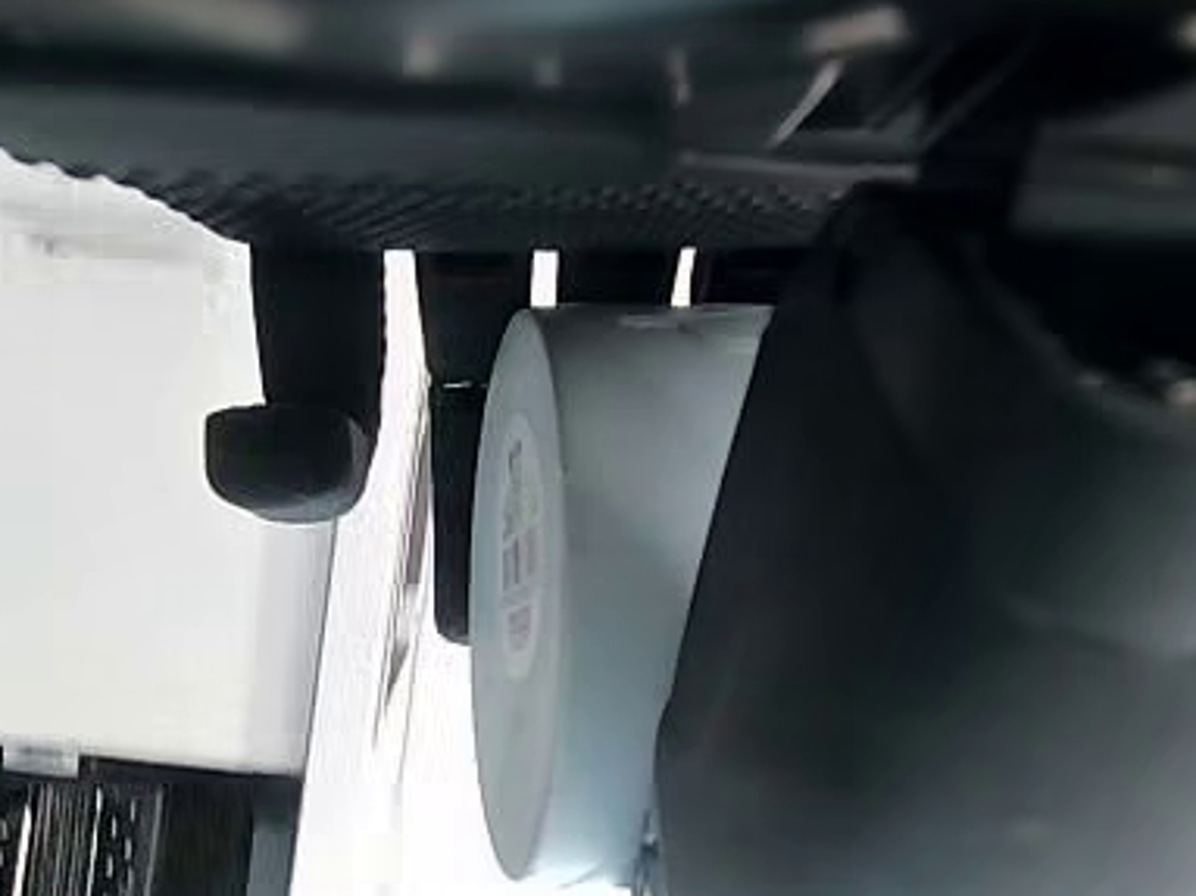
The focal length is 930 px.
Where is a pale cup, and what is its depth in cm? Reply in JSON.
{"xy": [579, 625], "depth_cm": 7.9}
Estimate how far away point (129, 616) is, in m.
0.709
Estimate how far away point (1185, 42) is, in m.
0.045
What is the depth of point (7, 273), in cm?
69.2
